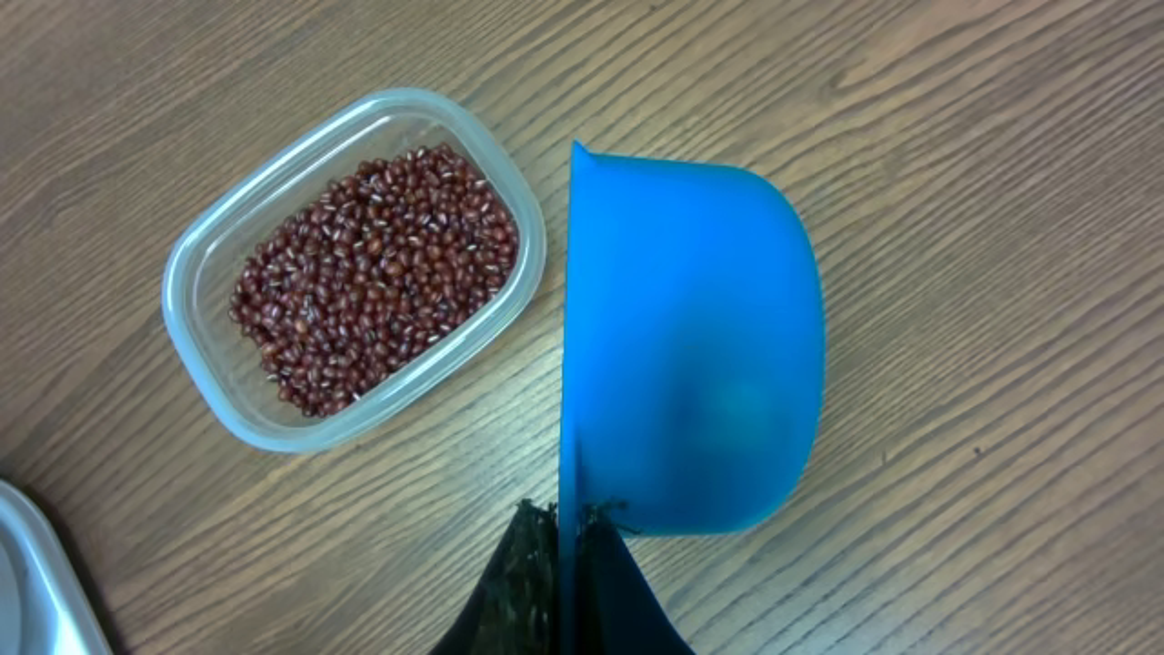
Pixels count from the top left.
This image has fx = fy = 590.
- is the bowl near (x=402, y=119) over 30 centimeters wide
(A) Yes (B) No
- B
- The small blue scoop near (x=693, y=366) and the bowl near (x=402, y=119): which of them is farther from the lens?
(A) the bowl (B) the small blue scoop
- A
